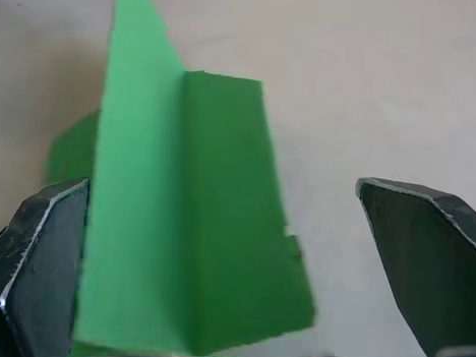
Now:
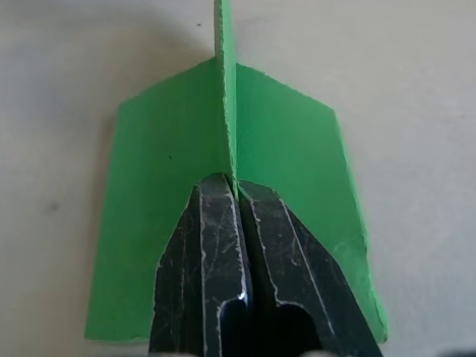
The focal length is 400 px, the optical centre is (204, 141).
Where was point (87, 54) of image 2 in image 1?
[34, 75]
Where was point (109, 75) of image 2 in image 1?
[54, 96]
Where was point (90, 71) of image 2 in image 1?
[35, 92]
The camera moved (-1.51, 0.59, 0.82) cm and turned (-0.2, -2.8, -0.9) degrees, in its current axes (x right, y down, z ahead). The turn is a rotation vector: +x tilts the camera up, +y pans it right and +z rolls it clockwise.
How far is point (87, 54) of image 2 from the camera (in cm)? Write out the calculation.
Match in image 1: (34, 75)
Lens distortion: small
Without the rotation = (34, 75) rotated by (0.2, 2.8, 0.9) degrees = (58, 72)
Shift in x = 58 - 87 = -29 px
Pixels from centre = 58 - 204 = -146 px
Depth = (focal length × move right - pixels from centre × move ahead) / shift = (400 × (-1.51) - (-146) × 0.82) / (-29) = (-604 - (-119.72)) / (-29) = -484.28 / (-29) = 16.7 cm
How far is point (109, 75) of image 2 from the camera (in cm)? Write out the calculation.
Match in image 1: (54, 96)
Lens distortion: small
Without the rotation = (54, 96) rotated by (0.2, 2.8, 0.9) degrees = (77, 93)
Shift in x = 77 - 109 = -32 px
Pixels from centre = 77 - 204 = -127 px
Depth = (focal length × move right - pixels from centre × move ahead) / shift = (400 × (-1.51) - (-127) × 0.82) / (-32) = (-604 - (-104.14)) / (-32) = -499.86 / (-32) = 15.6 cm
